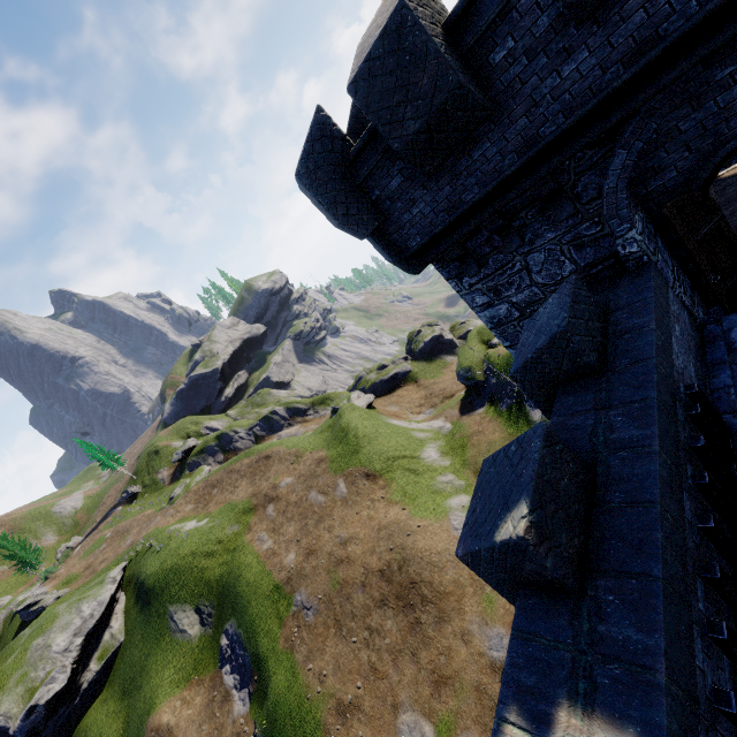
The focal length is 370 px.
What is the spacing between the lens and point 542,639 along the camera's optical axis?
136 inches

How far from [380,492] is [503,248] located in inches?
901

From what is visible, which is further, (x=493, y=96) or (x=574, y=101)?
(x=493, y=96)

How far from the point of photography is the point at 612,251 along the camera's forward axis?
21.4 feet

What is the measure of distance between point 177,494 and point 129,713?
2100cm

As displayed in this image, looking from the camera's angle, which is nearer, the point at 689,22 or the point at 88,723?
the point at 689,22

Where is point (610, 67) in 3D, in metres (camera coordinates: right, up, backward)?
(3.04, 3.78, -4.63)

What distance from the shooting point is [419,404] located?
43.6 meters

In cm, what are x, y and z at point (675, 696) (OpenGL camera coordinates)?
(226, -242, -272)

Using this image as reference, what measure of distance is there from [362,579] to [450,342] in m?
35.7

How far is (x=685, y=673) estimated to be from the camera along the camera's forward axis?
9.51ft

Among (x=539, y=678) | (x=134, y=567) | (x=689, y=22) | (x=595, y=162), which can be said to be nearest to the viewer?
(x=539, y=678)

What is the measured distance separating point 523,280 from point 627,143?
2.74m

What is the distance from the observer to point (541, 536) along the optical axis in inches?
133

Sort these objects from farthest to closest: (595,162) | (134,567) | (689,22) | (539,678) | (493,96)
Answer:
(134,567) > (595,162) > (493,96) > (689,22) > (539,678)

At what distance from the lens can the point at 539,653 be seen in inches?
134

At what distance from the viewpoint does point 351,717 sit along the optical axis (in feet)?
56.7

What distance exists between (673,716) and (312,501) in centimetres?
2898

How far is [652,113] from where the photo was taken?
5.04 meters

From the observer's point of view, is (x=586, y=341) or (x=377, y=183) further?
(x=377, y=183)

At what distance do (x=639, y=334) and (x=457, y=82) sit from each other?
4.31 meters

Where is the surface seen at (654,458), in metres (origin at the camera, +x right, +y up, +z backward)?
(3.00, -0.95, -3.87)

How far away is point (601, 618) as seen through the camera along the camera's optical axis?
10.6 feet
